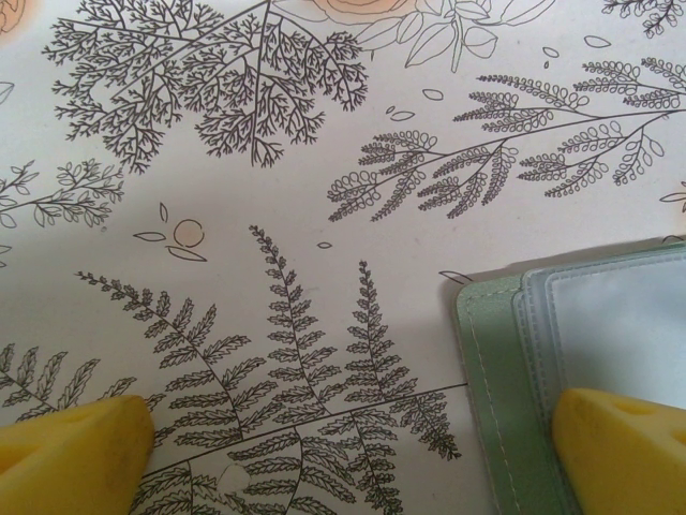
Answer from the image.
Input: I'm trying to figure out how much farther back pixel x=199, y=206 is than pixel x=637, y=464. Any idea?
Output: 3.5 cm
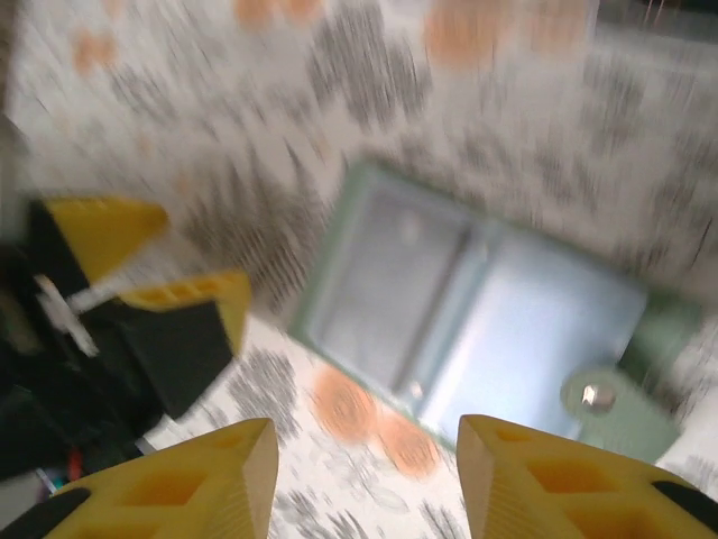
Input: I'm trying to figure out how much farther back pixel x=108, y=176 is than pixel x=53, y=420. Any idea?
Output: 18.7 cm
